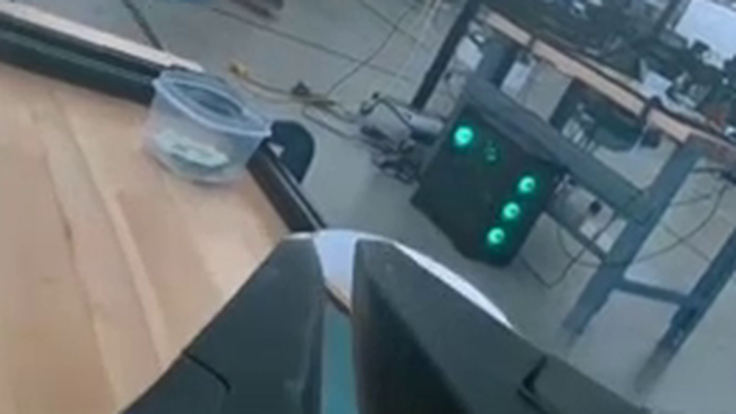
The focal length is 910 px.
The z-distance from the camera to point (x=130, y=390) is 0.422 meters.
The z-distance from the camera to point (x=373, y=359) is 0.095 meters.
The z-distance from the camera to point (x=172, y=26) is 4.218 meters.
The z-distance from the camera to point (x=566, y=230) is 3.761 meters.
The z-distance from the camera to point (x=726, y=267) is 3.749 meters.
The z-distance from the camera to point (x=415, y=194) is 3.836 meters.
